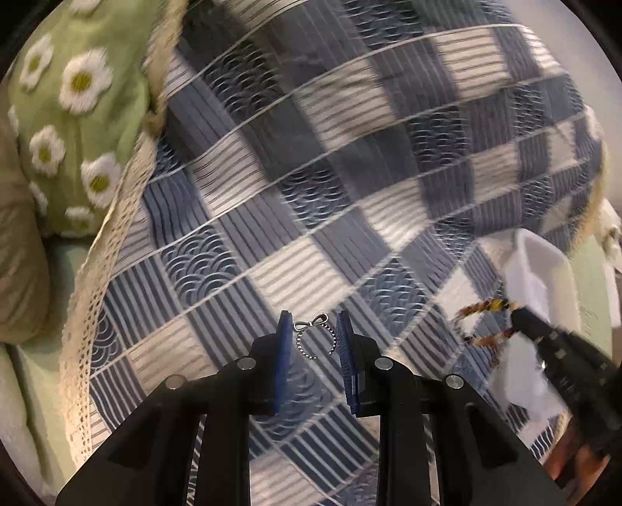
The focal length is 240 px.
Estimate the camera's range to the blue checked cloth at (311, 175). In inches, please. 10.0 in
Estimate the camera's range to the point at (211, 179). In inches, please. 9.6 in
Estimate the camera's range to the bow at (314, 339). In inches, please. 8.5 in
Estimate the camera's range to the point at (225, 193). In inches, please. 10.2 in
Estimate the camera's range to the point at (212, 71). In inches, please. 6.4 in
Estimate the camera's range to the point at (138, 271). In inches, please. 7.9 in
